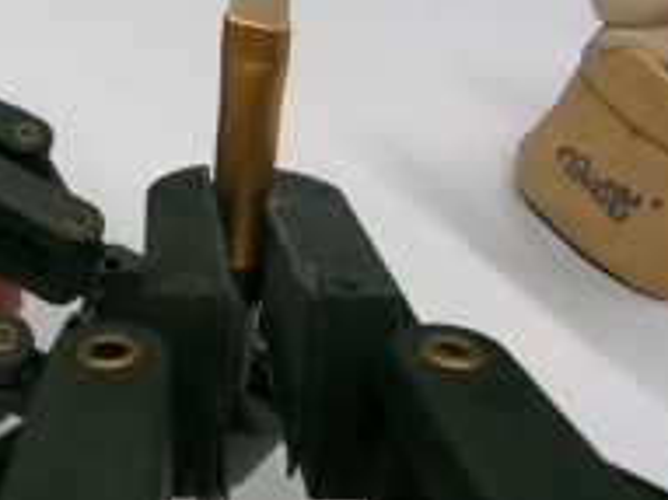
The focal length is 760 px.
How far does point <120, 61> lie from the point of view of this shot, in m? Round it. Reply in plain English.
Seen from the camera, point <120, 61> lies at a depth of 0.34 m.
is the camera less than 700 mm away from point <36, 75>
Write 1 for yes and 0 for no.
1
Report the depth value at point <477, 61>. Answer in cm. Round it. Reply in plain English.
The distance between the lens and point <477, 61> is 38 cm.
